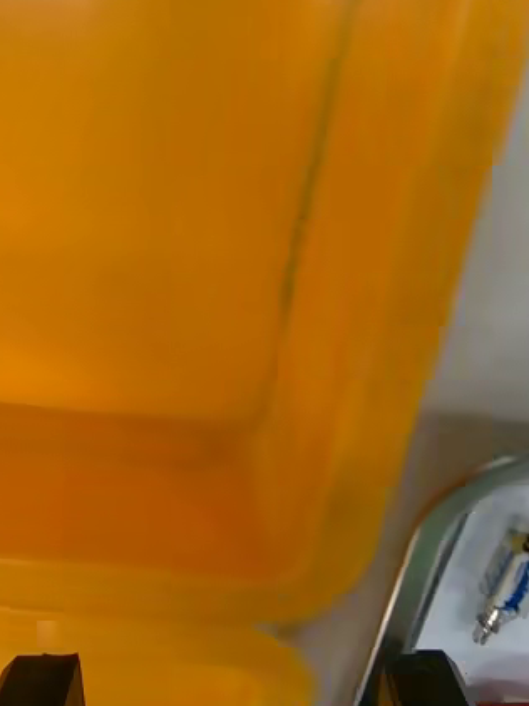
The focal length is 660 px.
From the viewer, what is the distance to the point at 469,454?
23.6 centimetres

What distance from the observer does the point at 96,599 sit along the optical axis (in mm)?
162

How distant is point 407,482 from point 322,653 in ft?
0.285

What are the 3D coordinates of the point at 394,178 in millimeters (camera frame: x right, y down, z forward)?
(26, -35, 134)

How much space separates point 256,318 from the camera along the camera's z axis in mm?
205

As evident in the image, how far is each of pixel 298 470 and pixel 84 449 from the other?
2.68 inches

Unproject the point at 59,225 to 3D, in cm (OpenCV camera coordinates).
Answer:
(-5.9, -3.7, 18.7)

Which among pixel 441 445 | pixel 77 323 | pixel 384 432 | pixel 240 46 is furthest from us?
pixel 441 445

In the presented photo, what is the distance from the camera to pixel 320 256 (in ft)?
0.610

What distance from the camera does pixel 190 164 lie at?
0.184m

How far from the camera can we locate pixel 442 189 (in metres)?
0.127

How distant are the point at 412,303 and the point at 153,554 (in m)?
0.089

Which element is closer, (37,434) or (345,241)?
(345,241)

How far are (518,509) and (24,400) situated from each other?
0.181 m

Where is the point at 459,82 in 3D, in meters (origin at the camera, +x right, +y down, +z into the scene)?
(0.035, -0.048, 0.119)

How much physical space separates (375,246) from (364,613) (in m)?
0.176

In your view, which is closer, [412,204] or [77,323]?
[412,204]

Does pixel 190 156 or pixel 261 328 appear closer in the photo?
pixel 190 156

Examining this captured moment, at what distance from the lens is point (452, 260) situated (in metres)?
0.134

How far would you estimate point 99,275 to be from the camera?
194 millimetres

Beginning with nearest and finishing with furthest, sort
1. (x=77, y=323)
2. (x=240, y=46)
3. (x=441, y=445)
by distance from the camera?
(x=240, y=46)
(x=77, y=323)
(x=441, y=445)

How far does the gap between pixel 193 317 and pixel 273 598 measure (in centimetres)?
8.5

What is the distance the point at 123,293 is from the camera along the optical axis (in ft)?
0.647
